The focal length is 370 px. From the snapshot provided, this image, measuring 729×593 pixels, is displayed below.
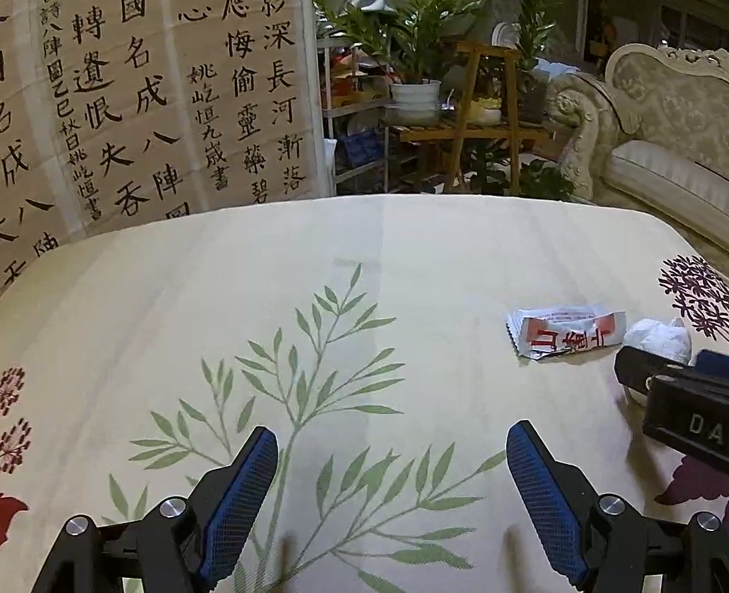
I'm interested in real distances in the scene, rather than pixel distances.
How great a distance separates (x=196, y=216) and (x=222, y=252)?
9.8cm

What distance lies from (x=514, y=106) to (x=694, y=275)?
3.221 feet

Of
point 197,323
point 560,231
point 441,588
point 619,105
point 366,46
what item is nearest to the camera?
point 441,588

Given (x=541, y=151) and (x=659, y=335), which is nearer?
(x=659, y=335)

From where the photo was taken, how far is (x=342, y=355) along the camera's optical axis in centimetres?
18.6

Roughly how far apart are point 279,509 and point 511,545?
0.298ft

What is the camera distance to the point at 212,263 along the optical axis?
0.264m

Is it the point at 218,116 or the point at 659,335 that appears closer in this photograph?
the point at 659,335

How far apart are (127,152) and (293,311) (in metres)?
0.674

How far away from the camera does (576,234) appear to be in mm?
270

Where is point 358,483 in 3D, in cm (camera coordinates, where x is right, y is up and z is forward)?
(-0.3, -7.3, 13.2)

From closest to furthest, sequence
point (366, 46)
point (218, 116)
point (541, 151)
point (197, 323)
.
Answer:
point (197, 323)
point (218, 116)
point (366, 46)
point (541, 151)

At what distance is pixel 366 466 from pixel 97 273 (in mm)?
303

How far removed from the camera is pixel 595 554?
0.169 feet

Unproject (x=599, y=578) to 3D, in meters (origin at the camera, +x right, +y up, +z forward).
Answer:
(0.044, -0.052, 0.043)

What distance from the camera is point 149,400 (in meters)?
0.168

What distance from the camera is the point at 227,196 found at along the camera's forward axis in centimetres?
82.9

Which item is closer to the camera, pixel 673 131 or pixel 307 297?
pixel 307 297

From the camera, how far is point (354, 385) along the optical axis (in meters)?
0.171

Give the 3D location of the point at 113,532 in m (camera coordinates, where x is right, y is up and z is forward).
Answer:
(-0.066, -0.056, 0.063)

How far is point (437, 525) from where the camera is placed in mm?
116

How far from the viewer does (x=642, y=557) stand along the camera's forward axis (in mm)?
44

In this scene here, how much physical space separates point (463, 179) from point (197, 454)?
4.143 feet
